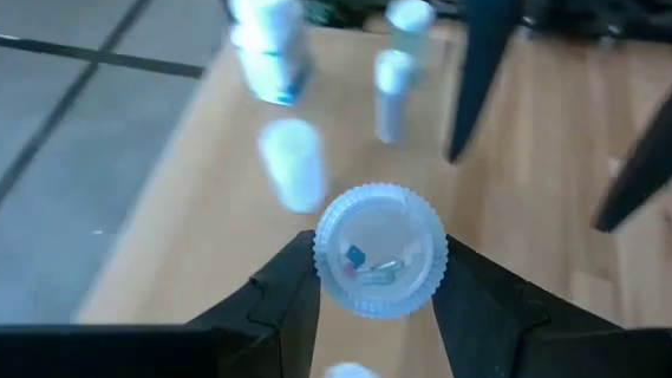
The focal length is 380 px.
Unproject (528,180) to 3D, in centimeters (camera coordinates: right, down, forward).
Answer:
(21.4, -1.0, 41.8)

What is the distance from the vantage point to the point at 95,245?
1322mm

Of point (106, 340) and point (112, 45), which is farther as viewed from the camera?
point (112, 45)

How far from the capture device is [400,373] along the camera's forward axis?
0.210m

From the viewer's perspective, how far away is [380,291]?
0.096 metres

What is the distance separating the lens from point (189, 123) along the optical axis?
0.300 metres

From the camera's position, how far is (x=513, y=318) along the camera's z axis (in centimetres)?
6.3

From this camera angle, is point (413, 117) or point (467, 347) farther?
point (413, 117)

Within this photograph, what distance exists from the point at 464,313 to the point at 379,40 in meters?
0.294

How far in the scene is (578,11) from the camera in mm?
493

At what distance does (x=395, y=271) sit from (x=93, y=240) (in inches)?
59.19

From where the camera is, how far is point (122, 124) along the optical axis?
5.139 ft

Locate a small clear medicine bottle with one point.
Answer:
[379,266]

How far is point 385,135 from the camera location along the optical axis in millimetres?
274

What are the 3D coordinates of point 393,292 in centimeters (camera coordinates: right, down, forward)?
(1.5, 2.6, 9.5)

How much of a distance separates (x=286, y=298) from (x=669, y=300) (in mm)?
436

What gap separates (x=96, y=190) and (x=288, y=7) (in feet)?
4.789
